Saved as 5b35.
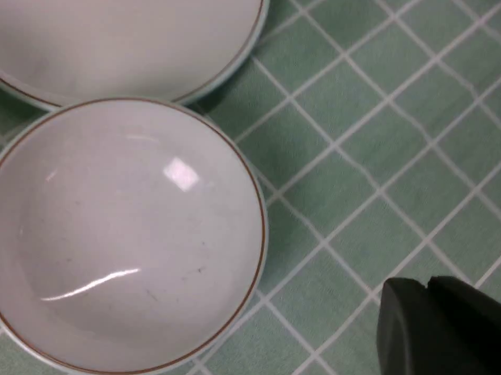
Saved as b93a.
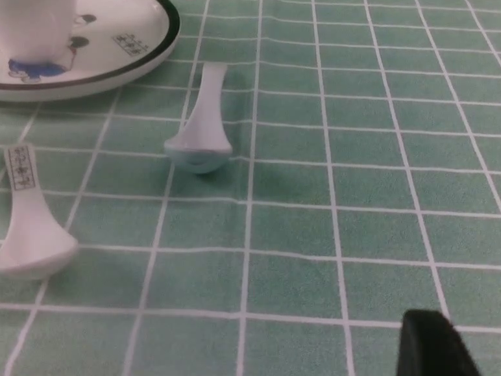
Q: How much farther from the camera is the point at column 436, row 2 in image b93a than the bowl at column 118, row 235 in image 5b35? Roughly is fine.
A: 29 cm
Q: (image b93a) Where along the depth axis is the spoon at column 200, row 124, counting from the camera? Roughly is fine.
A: 37 cm
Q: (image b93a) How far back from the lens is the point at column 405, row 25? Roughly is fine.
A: 52 cm
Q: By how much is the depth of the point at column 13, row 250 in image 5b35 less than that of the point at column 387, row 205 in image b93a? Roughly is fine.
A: 10 cm
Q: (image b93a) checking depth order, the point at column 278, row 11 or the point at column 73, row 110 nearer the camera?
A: the point at column 73, row 110
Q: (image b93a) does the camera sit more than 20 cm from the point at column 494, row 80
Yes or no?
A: yes
